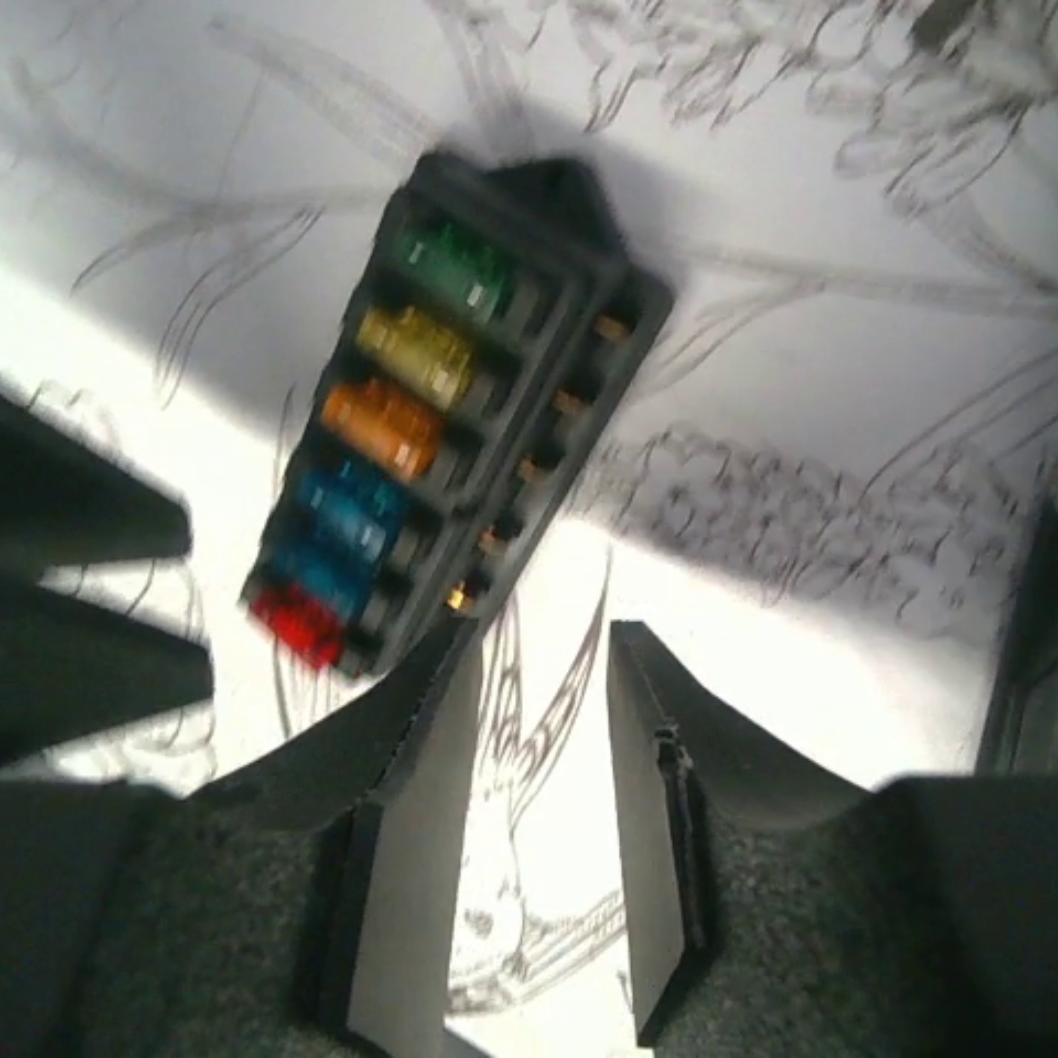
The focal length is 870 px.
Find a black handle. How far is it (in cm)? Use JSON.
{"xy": [1045, 704], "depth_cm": 14.0}
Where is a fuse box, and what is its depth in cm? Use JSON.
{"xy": [501, 320], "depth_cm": 13.5}
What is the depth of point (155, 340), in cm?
20.1
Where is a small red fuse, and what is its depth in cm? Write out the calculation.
Location: (300, 622)
Opposite edges: (260, 591), (340, 654)
Span in pixels = sqrt((340 - 260)^2 + (654 - 591)^2) = 102 px
Real span ≈ 2.0 cm
Distance = focal length * real span / span in pixels = 870 * 2.0 / 102 = 17.1 cm
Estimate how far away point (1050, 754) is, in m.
0.14
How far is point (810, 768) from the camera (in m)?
0.08
